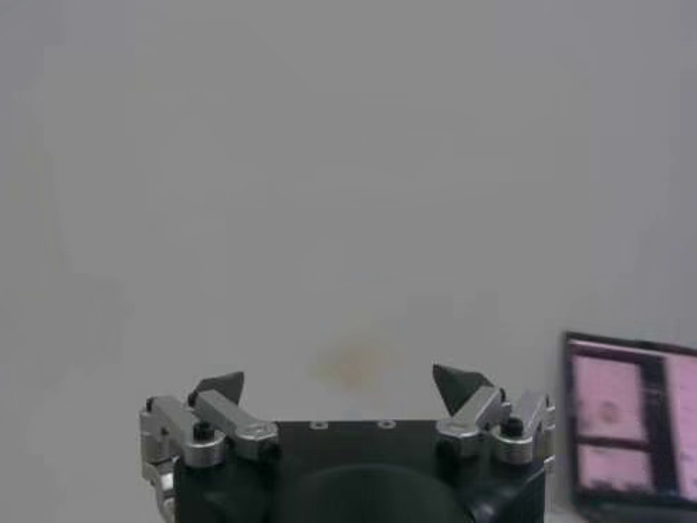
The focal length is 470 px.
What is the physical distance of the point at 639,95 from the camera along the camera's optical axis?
848mm

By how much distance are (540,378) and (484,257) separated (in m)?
0.202

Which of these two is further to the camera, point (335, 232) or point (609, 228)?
point (609, 228)

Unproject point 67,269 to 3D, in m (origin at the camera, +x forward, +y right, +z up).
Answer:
(0.617, -0.387, -0.011)

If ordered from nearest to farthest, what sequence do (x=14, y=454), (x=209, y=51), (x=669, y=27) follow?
1. (x=14, y=454)
2. (x=209, y=51)
3. (x=669, y=27)

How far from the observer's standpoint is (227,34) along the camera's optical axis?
2.339 feet

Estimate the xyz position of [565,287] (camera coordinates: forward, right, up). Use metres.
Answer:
(0.760, 0.343, -0.042)

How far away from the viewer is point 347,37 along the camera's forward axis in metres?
0.750

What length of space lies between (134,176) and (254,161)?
0.173 meters

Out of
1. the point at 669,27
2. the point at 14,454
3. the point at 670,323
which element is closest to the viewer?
the point at 14,454

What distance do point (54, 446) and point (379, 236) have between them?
1.722ft

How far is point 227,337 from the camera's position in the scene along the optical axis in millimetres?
640

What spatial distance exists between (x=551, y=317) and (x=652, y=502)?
0.941 ft

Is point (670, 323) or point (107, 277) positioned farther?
point (670, 323)

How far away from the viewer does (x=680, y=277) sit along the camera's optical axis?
0.810 meters

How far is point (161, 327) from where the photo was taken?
2.049 feet

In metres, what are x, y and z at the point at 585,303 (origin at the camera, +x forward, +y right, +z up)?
(0.764, 0.376, -0.067)

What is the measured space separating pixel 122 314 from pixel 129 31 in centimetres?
42.4

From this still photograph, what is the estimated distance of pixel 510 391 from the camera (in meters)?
0.715

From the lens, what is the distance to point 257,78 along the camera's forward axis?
27.84 inches

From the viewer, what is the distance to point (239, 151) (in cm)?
68.3

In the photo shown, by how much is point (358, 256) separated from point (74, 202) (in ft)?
1.342
